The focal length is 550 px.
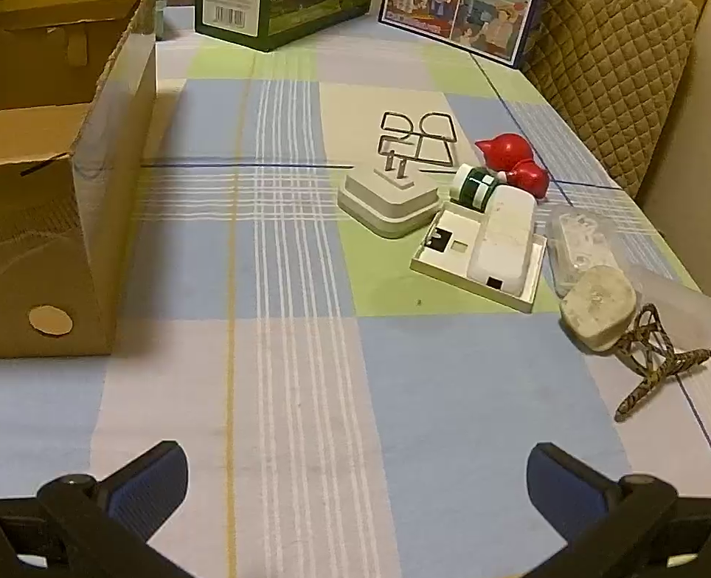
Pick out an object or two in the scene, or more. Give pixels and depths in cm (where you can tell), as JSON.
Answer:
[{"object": "round white plug", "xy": [595, 306], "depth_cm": 33.9}, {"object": "grey plug adapter", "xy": [389, 201], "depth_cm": 39.5}, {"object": "wire stand", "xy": [418, 136]}, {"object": "flat white tray", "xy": [454, 264], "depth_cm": 39.2}]

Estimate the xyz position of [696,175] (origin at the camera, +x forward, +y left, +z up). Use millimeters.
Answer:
(934, -679, 234)

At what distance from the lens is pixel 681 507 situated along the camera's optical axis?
0.080m

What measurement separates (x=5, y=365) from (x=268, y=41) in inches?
20.04

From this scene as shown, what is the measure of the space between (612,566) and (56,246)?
25.1 cm

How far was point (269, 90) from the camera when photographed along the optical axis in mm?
561

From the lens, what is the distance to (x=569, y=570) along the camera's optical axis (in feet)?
0.209

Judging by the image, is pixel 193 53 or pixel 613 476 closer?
pixel 613 476

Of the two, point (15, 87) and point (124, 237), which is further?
point (15, 87)

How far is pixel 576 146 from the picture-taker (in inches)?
22.86

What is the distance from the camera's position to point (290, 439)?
274 millimetres

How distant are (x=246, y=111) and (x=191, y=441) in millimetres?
363

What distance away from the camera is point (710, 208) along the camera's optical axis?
90.1 cm

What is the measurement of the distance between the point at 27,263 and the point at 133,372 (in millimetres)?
88

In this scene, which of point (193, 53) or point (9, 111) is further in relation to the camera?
point (193, 53)

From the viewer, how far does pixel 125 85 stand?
0.326m

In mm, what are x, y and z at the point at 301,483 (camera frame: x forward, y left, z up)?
(256, 27, -94)

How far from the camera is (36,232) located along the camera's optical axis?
0.733ft
